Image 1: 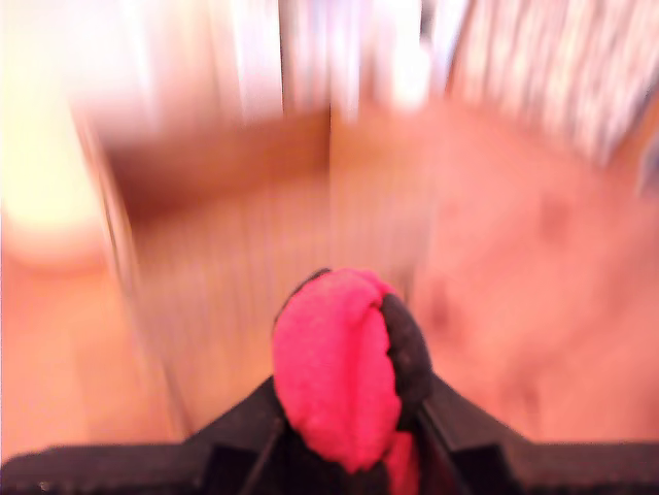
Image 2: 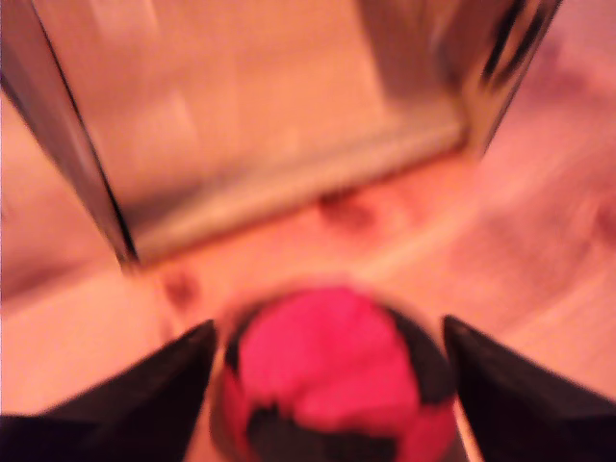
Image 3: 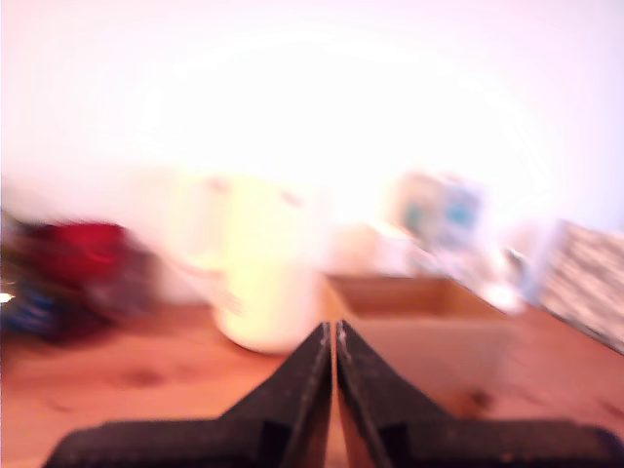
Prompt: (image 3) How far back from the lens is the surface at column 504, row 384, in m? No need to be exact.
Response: 0.54 m

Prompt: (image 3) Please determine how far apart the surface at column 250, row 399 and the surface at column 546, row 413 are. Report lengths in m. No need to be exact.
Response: 0.52 m

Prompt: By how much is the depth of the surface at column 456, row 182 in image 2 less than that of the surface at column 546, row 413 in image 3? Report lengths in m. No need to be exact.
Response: 0.33 m

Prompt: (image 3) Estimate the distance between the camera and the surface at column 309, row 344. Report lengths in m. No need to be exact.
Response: 0.11 m

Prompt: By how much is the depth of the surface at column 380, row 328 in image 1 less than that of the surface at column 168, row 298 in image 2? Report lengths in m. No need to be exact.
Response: 0.05 m

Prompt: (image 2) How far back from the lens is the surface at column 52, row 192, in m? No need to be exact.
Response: 0.16 m

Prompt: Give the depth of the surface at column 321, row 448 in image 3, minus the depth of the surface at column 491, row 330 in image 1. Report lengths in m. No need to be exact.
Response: -0.30 m

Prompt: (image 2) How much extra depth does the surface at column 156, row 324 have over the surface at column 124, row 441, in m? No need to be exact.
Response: 0.06 m

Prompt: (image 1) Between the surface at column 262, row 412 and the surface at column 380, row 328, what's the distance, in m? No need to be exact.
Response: 0.03 m

